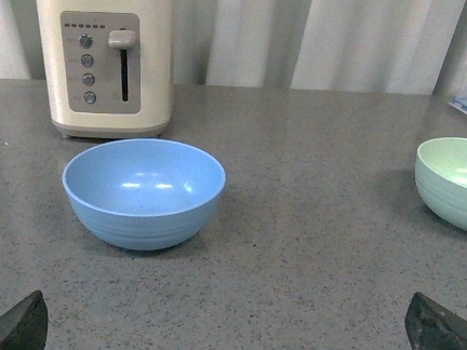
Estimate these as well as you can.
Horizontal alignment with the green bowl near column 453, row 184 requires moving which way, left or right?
right
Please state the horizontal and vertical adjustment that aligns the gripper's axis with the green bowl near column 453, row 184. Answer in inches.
right: 8.8; down: 3.5
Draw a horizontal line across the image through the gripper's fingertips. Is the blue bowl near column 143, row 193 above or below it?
above
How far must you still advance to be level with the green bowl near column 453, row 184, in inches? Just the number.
10.0
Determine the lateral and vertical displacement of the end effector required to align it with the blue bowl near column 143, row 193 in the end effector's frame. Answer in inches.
left: 1.8; down: 4.8
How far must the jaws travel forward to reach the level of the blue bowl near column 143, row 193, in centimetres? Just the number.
30.0
